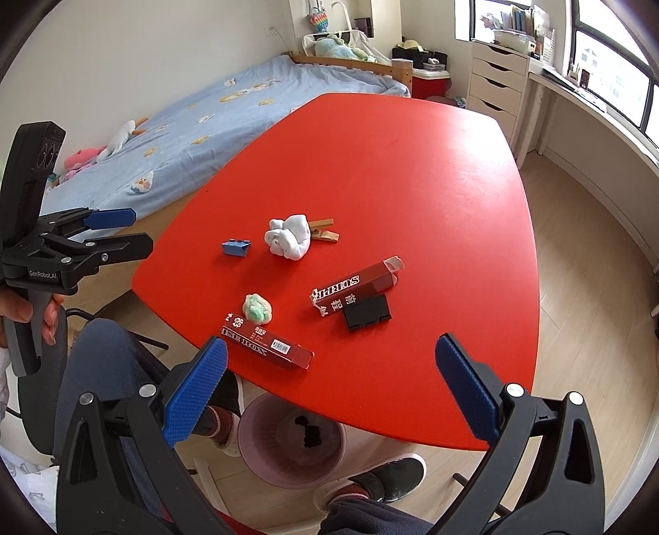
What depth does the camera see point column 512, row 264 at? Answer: Roughly 24.4 cm.
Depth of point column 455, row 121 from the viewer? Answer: Roughly 47.1 cm.
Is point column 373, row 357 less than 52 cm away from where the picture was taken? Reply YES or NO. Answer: YES.
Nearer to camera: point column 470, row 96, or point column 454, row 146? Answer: Point column 454, row 146.
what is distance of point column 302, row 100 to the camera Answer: Roughly 78.9 cm.
